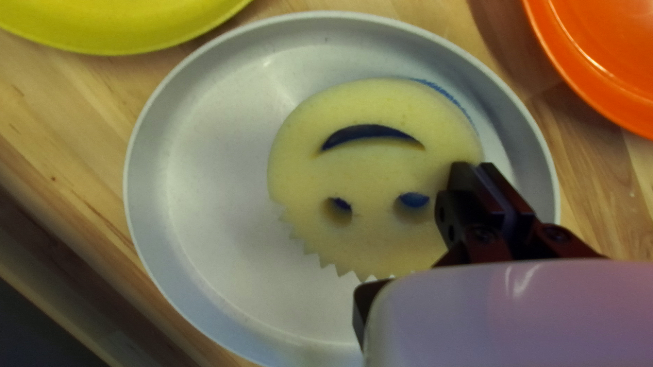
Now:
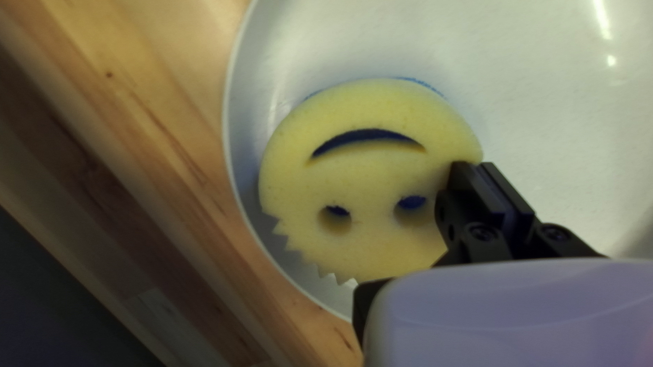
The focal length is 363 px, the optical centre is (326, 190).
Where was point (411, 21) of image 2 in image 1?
[262, 133]
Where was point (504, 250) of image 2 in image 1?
on the gripper
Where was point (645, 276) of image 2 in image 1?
on the gripper
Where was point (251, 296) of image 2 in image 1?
[193, 336]
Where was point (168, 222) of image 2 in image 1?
[117, 282]
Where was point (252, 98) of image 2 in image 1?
[152, 196]
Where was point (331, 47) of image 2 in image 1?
[206, 154]
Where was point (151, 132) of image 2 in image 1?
[91, 217]
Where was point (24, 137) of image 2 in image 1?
[3, 224]
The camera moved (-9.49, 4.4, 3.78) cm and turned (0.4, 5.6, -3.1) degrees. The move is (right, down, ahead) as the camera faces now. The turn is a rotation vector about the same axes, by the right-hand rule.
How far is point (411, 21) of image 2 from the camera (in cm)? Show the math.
Match in image 1: (262, 133)
Lens distortion: small
Without the rotation = (262, 133) rotated by (-0.4, -5.6, 3.1) degrees = (228, 130)
Disparity in x = 228 - 411 = -183 px
Pixels from centre = 228 - 326 = -98 px
Depth = (focal length · move right - pixels from centre · move ahead) / disparity = (363 · (-9.49) - (-98) · 3.78) / (-183) = (-3444.87 - (-370.44)) / (-183) = -3074.43 / (-183) = 16.8 cm
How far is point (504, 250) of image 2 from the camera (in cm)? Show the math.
Match in image 1: it moves with the camera, so can't triangulate
Estimated depth ≈ 10.5 cm
